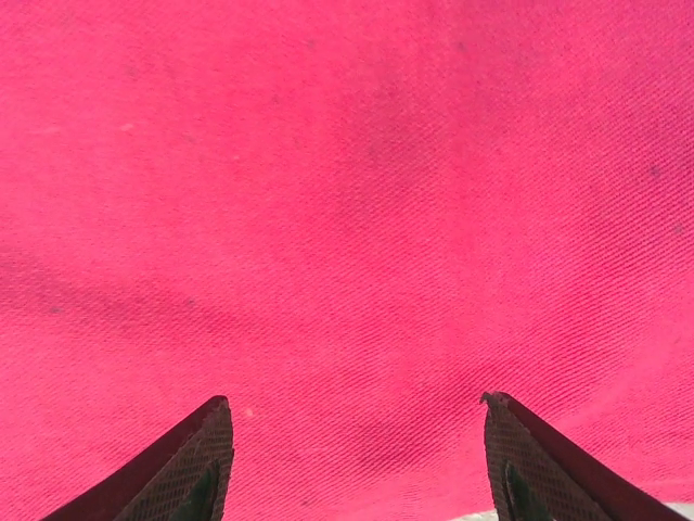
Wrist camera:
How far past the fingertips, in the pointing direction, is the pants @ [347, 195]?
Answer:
53 mm
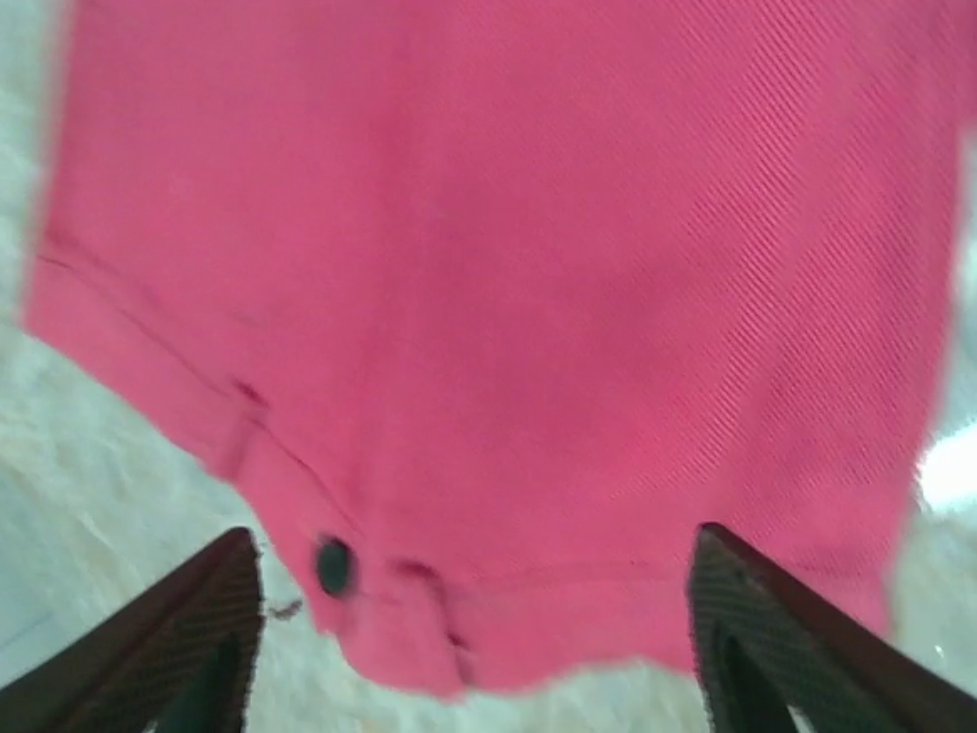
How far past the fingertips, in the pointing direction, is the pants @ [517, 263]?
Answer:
106 mm
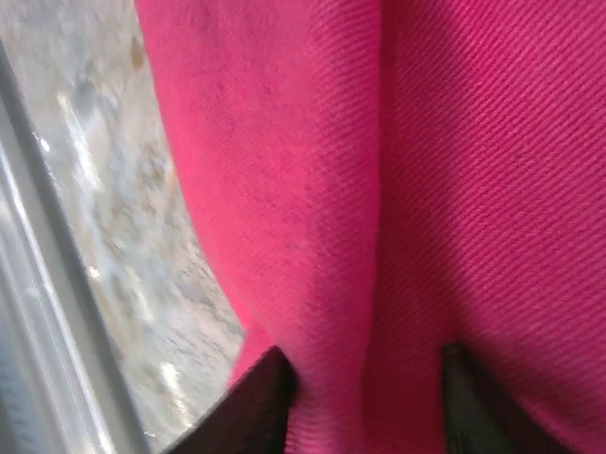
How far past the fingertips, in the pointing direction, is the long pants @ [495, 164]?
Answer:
13 mm
